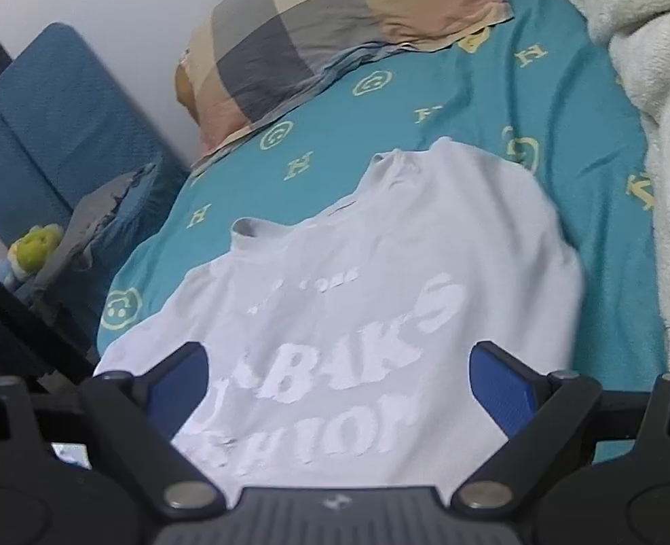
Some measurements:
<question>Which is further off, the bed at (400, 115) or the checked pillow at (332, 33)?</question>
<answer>Probably the checked pillow.</answer>
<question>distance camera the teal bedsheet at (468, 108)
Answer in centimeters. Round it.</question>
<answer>That's 62cm.</answer>
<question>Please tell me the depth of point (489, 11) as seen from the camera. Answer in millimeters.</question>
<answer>Around 764mm.</answer>
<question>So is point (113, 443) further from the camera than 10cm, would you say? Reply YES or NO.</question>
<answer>NO.</answer>
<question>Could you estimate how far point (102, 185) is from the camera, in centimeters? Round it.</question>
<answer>139cm from the camera.</answer>
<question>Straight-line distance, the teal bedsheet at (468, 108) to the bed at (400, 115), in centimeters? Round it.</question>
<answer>I'd say 11cm.</answer>
